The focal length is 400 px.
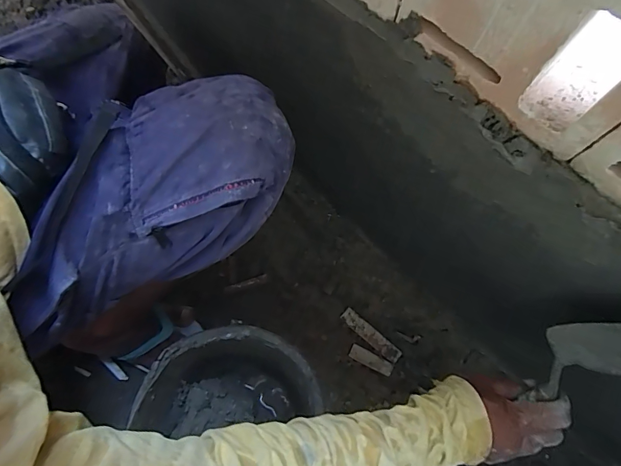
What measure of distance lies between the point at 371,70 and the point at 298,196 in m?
0.357

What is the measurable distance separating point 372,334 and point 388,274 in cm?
10.8

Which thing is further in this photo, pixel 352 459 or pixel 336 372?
pixel 336 372

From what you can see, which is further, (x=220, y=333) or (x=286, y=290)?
(x=286, y=290)

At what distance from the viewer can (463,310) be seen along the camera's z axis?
2.073 feet

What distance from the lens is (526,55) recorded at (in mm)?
315

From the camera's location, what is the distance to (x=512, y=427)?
391 mm

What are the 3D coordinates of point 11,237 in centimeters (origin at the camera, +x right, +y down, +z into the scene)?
(-27.8, 0.5, 35.6)

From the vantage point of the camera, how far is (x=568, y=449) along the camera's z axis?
654mm

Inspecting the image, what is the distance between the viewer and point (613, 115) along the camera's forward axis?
0.300m

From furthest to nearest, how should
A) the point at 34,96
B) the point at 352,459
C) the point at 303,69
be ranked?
1. the point at 303,69
2. the point at 34,96
3. the point at 352,459

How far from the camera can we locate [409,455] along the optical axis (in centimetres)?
38.0

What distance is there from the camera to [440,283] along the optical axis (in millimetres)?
629

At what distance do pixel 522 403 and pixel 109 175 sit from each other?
463mm

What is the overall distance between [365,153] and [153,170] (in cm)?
29.3

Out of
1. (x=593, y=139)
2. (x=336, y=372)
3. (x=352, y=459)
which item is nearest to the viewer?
(x=593, y=139)

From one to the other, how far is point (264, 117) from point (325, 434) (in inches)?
12.13

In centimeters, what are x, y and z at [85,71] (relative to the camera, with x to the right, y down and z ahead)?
(-30.4, -21.8, 52.1)

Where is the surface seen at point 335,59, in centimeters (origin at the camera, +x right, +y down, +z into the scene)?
(2.8, -20.0, 45.8)

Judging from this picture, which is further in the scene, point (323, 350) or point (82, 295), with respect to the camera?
point (323, 350)

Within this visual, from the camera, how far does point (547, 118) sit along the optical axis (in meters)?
0.348

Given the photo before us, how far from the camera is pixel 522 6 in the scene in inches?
11.58

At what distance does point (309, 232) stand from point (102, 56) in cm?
42.8
